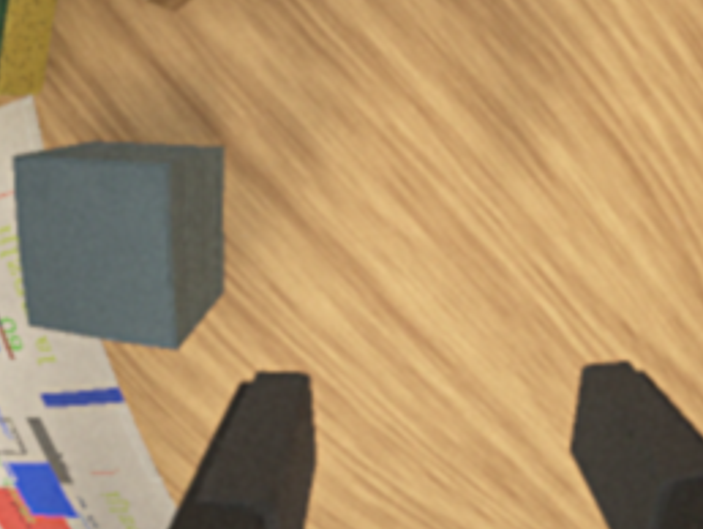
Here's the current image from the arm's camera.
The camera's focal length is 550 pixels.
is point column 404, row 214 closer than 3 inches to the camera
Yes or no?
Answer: no
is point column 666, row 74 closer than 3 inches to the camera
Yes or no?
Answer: no
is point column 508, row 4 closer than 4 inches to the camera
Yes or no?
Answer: no
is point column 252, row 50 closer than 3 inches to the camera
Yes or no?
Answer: no
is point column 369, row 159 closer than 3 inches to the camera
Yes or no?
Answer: no
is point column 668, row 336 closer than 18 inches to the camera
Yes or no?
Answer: yes
